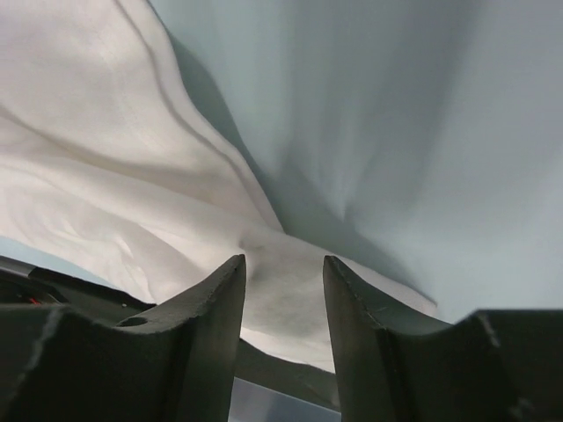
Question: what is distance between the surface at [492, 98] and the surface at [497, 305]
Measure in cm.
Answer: It's about 12.4 cm.

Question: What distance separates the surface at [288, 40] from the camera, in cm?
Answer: 12.1 cm from the camera.

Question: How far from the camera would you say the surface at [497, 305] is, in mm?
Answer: About 185 mm.

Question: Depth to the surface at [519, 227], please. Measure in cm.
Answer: 14.5 cm.

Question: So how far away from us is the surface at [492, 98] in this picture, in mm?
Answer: 113 mm from the camera.

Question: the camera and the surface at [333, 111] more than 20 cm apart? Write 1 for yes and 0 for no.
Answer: 0

